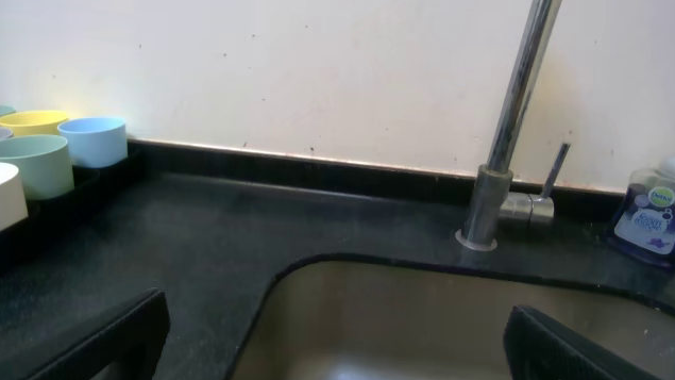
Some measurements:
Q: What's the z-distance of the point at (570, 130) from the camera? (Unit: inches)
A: 16.0 inches
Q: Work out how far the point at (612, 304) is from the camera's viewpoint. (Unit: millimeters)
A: 310 millimeters
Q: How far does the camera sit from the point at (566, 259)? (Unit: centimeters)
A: 35.4 centimeters
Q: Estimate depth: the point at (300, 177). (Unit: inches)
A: 18.2 inches
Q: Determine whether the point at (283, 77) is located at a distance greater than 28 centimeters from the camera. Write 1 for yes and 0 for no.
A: 1
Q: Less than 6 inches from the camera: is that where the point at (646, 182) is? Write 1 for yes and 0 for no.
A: 0
